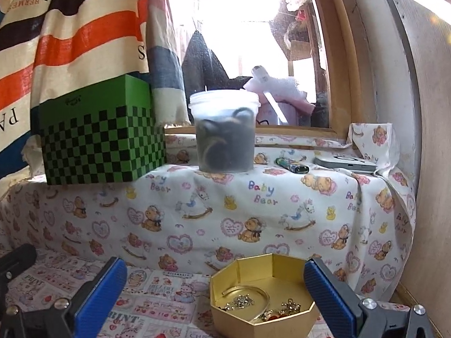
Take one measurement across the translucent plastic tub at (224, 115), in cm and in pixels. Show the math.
Actual span ≈ 7.6 cm
Opposite edges: (195, 131), (254, 131)
Apparent span = 254 - 195 = 59 px
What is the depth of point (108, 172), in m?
0.237
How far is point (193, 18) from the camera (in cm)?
54.9
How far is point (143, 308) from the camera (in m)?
0.215
